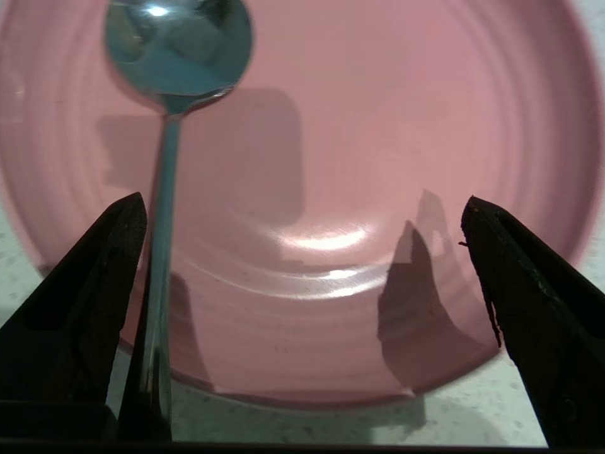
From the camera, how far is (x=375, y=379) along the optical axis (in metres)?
0.129

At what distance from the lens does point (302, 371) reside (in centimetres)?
12.6

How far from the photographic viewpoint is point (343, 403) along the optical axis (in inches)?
4.80

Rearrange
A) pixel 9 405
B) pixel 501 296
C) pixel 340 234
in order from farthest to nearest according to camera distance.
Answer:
pixel 340 234 → pixel 501 296 → pixel 9 405

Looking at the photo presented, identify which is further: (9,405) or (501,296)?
(501,296)

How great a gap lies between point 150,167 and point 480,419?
0.456ft

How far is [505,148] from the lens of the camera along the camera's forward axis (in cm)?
16.3

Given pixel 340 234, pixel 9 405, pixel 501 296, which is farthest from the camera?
pixel 340 234

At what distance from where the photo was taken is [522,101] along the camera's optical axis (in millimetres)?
167

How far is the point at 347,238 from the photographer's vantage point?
14.4 centimetres

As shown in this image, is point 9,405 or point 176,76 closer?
point 9,405

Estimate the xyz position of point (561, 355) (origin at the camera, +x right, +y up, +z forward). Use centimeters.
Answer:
(4.9, -2.5, 8.3)

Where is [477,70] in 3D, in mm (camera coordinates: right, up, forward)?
(67, 61, 168)

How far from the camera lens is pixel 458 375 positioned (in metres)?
0.133

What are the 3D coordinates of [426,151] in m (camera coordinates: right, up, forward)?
(0.045, 0.028, 0.157)

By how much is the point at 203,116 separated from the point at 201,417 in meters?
0.099

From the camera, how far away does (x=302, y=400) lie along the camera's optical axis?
11.9 centimetres

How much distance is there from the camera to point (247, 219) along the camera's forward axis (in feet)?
0.449

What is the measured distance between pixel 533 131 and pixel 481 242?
77 mm

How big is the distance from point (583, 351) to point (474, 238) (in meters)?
0.044

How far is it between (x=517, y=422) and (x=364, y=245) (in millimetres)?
78

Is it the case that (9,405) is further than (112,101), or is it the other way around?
(112,101)

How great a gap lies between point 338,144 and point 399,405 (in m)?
0.091
